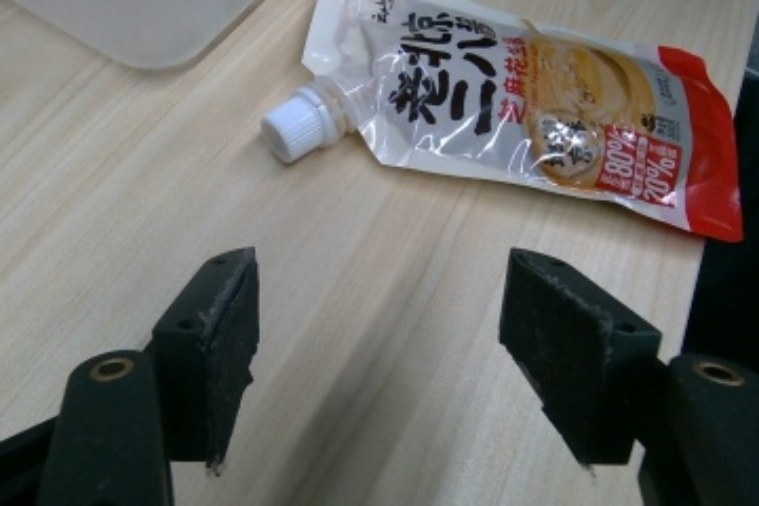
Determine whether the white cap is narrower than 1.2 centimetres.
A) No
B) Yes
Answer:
A
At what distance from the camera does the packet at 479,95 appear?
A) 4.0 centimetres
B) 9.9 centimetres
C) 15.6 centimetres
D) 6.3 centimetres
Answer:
C
